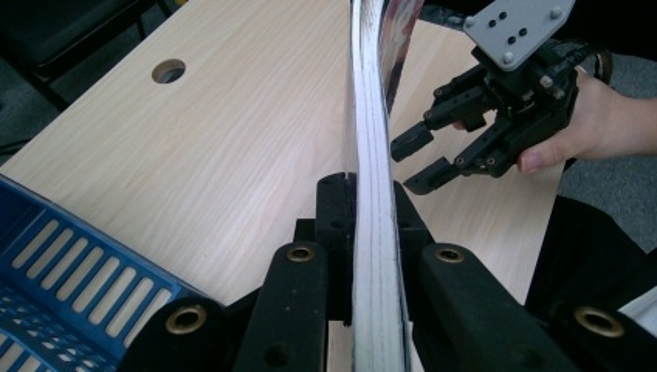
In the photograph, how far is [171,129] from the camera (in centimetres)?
43.1

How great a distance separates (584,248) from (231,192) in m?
0.406

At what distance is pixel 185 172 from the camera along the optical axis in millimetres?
398

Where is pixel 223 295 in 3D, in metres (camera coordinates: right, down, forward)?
(-0.102, 0.107, 0.328)

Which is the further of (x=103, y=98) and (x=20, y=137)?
(x=20, y=137)

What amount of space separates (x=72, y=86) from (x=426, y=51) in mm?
1546

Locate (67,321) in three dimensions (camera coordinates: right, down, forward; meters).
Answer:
(-0.254, 0.132, 0.325)

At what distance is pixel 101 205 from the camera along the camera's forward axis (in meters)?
0.385

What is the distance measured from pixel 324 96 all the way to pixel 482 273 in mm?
396

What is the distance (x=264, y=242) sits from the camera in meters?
0.350

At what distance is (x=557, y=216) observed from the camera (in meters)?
0.400

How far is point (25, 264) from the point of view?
13.94 inches

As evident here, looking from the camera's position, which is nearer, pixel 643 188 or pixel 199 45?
pixel 199 45

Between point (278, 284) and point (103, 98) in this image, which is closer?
point (278, 284)

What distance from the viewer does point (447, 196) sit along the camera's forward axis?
0.360m

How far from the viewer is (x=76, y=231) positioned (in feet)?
1.210

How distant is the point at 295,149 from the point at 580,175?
1.060 m

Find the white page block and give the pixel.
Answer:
(372, 132)
